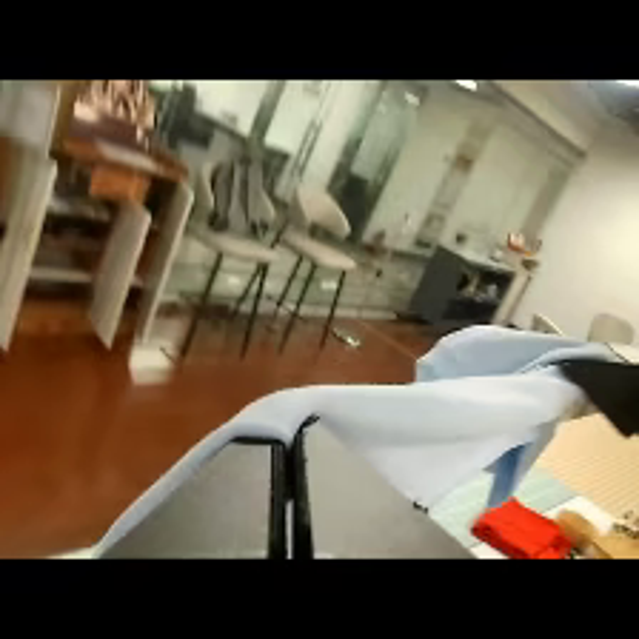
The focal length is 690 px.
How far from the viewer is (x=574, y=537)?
5.484 feet

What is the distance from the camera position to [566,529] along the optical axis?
5.566ft

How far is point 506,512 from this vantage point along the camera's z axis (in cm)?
165.1

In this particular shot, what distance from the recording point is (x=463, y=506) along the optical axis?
162.1 centimetres

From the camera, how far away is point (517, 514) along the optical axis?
165.8cm
